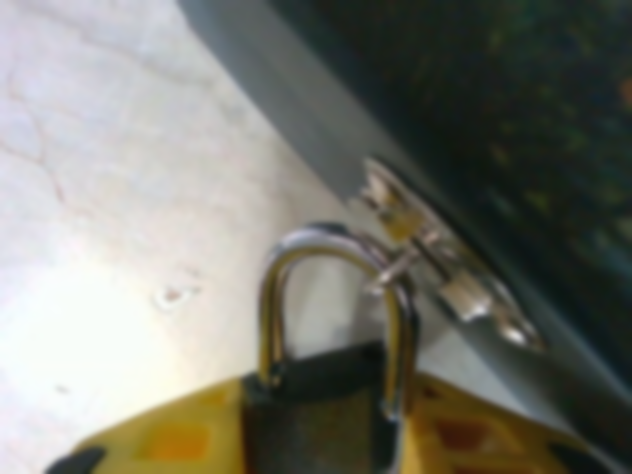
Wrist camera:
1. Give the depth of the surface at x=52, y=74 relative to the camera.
0.109 metres.
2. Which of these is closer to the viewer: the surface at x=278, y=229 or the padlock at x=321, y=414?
The padlock at x=321, y=414.
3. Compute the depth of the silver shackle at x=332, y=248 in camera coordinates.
0.074 metres.
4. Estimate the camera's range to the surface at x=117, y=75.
0.108 metres.
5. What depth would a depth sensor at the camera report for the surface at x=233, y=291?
0.104 metres.
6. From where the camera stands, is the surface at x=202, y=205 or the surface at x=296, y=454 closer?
The surface at x=296, y=454.
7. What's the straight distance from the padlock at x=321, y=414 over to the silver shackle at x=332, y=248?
0.031 metres.
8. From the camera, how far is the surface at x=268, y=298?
0.085 metres.
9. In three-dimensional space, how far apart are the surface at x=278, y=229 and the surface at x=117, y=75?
0.058 metres.
